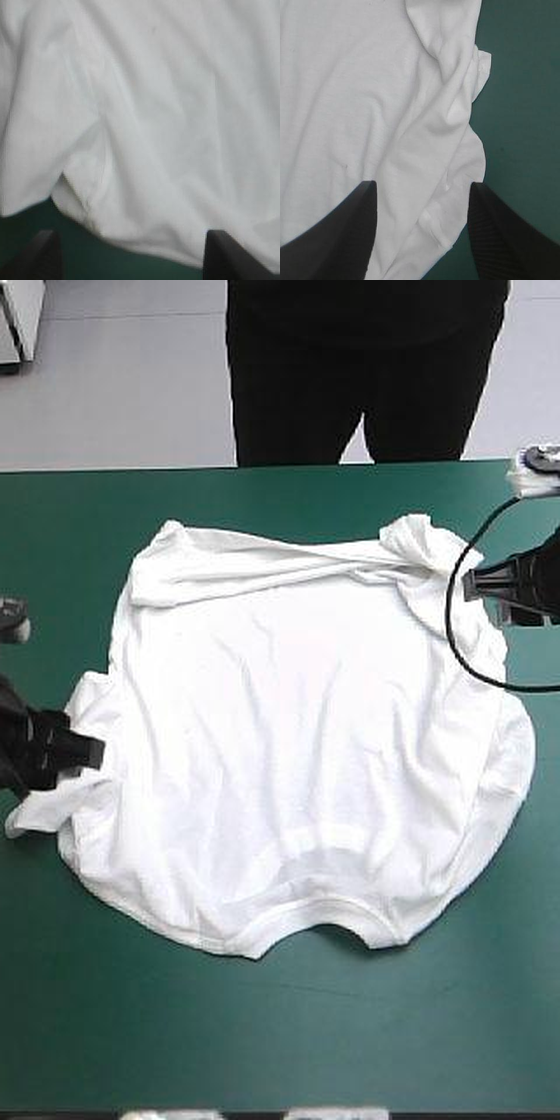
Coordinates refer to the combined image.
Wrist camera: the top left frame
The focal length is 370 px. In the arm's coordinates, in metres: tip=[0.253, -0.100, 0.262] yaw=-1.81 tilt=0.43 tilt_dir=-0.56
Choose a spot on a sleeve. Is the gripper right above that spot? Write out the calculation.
Sleeve: at (21, 162)
Spot straight below the gripper: (104, 211)
Gap right in the picture ~ -0.057 m
Gap up in the picture ~ 0.036 m
Picture right, in the arm's axes = (cos(yaw), sin(yaw)) = (cos(-1.81), sin(-1.81)) = (-0.237, -0.972)
Picture up, in the arm's axes = (-sin(yaw), cos(yaw)) = (0.972, -0.237)
Move = gap right * picture right + gap up * picture up = -0.057 * (-0.237, -0.972) + 0.036 * (0.972, -0.237) = (0.049, 0.047) m
Goal = tip + move = (0.253, -0.100) + (0.049, 0.047) = (0.302, -0.053) m
Length of the move = sqrt(0.049**2 + 0.047**2) = 0.068 m
Lined up (within 0.02 m)? 0.068 >= 0.02, so no
